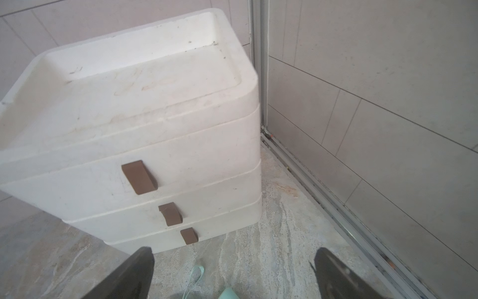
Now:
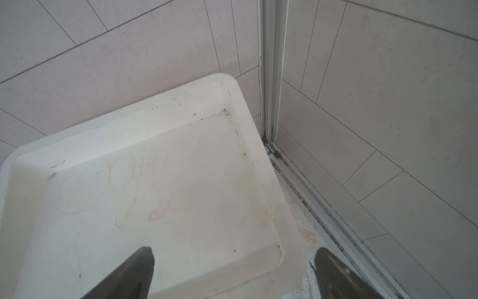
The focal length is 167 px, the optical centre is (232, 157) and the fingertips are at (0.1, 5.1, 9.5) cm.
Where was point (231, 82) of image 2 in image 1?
[220, 14]
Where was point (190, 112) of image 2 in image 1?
[186, 39]
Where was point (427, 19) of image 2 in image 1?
out of view
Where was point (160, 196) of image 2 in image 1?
[153, 80]
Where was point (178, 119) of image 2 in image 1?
[176, 45]
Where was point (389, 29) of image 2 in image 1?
out of view
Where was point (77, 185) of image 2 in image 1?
[88, 83]
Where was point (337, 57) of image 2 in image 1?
[304, 15]
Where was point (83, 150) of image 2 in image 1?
[98, 59]
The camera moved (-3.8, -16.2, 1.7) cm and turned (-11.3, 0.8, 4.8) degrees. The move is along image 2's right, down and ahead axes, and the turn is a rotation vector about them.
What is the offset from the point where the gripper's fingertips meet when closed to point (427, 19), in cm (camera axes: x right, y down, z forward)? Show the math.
In image 1: out of view, so can't triangulate
Depth by eye ≈ 13.5 cm
Right of the camera ≈ 15.7 cm
Down from the camera ≈ -10.4 cm
From the fingertips = (right, down, depth) - fingertips = (15.7, -10.4, 13.5) - (0.1, 5.1, 9.5) = (15.6, -15.5, 4.0) cm
Between the fingers? no
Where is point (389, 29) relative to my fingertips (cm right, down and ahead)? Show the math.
In image 1: out of view, so can't triangulate
Depth by eye ≈ 15.8 cm
Right of the camera ≈ 14.9 cm
Down from the camera ≈ -11.3 cm
From the fingertips = (right, down, depth) - fingertips = (14.9, -11.3, 15.8) - (0.1, 5.1, 9.5) = (14.8, -16.4, 6.3) cm
Between the fingers? no
